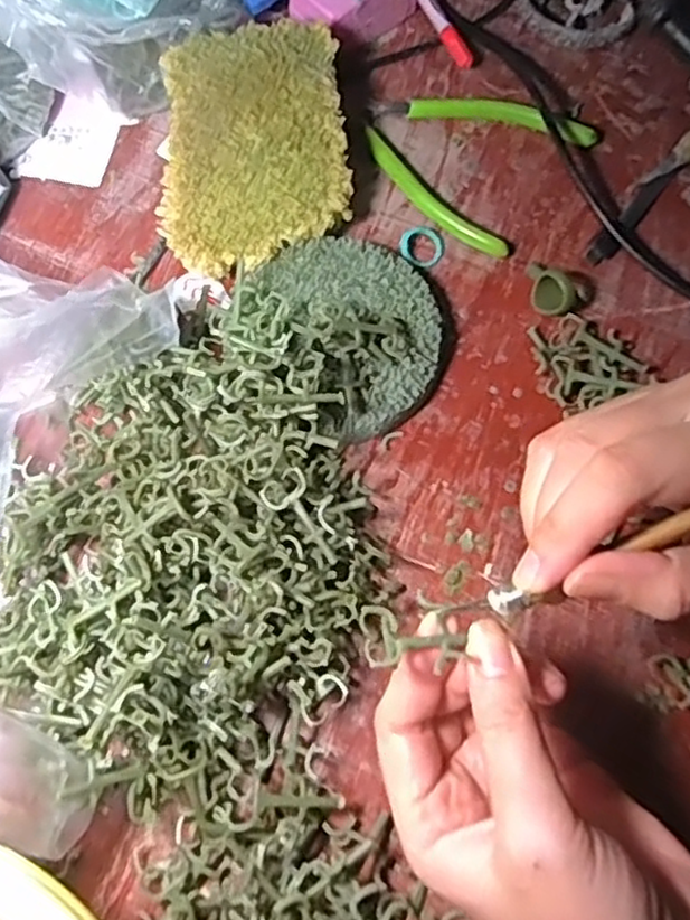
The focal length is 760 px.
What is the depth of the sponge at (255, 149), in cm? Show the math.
Opposite edges: (251, 22), (251, 266)
True span ≈ 13.3 cm
Apparent span = 266 − 22 = 244 px
Distance = focal length × true span ÷ apparent span = 760 × 13.3 ÷ 244 = 41.4 cm
